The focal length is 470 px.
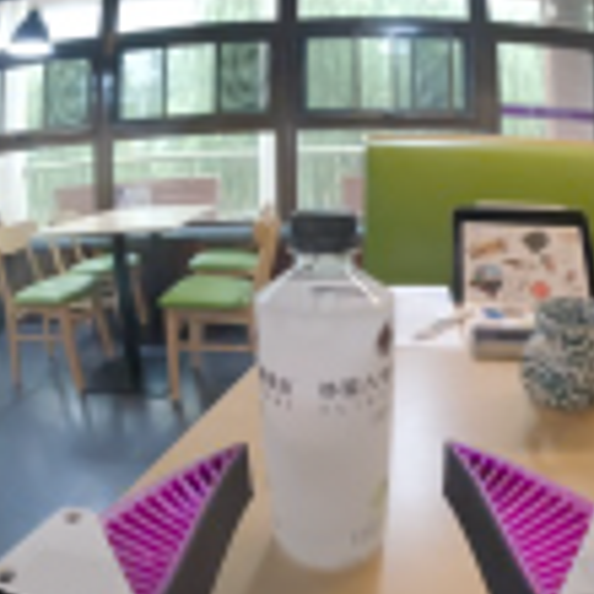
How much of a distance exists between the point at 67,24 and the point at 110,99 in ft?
2.597

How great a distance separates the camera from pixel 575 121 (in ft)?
8.743

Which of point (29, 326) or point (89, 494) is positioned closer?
point (89, 494)

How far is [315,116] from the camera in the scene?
9.788 feet

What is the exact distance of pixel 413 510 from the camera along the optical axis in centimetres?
28.3

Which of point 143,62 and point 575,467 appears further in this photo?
point 143,62

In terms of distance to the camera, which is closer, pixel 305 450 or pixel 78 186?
pixel 305 450

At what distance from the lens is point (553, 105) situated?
2666 millimetres

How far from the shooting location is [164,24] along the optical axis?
2.892m

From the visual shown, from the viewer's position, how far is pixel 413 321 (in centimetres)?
66.2

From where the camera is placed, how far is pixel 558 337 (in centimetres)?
37.8

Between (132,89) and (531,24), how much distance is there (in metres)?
2.858

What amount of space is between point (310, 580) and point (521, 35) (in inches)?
132.65

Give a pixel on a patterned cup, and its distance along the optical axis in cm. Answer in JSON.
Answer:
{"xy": [569, 359], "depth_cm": 37.1}

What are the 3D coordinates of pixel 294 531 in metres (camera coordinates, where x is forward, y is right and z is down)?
(0.242, -0.005, 0.132)

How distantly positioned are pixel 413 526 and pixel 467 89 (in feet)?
10.144

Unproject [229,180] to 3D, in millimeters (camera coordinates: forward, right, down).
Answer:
(3177, -479, -793)

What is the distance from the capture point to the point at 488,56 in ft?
8.711

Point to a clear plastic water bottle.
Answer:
(321,413)

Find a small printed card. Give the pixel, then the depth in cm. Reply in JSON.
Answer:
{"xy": [521, 261], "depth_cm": 73.4}
